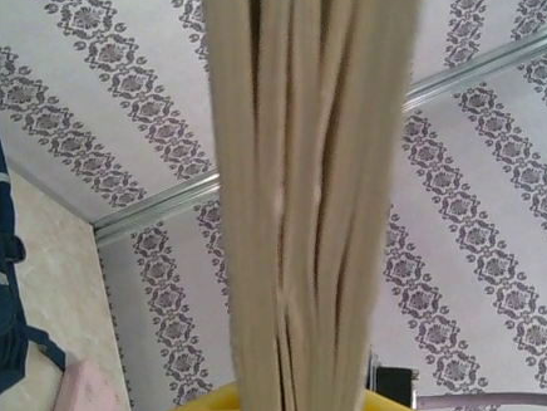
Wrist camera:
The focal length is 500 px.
In the comparison between the point at (14, 38) and the point at (181, 306), the closer to the camera is the point at (14, 38).
The segment joining the point at (14, 38) and the point at (95, 246) has a length of 446 millimeters.
As for the point at (543, 319) and the point at (95, 246), the farther away is the point at (95, 246).
The point at (95, 155) has a depth from the camera of 805 millimeters.
The distance between the lens and the point at (484, 177) is 850 millimeters.
The point at (134, 336) appears at a camera distance of 863 millimeters.
The 3D distance between the point at (543, 319) and the point at (181, 306) comes to 596 millimeters.
